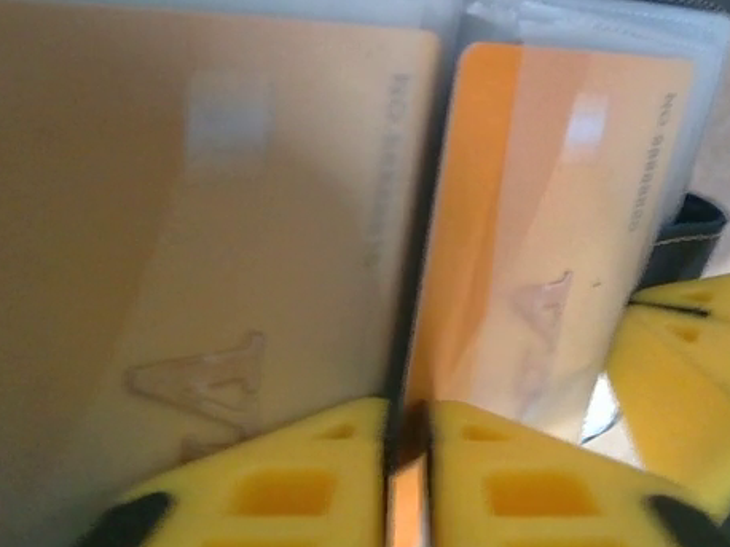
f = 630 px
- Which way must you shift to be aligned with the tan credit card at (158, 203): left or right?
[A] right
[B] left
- B
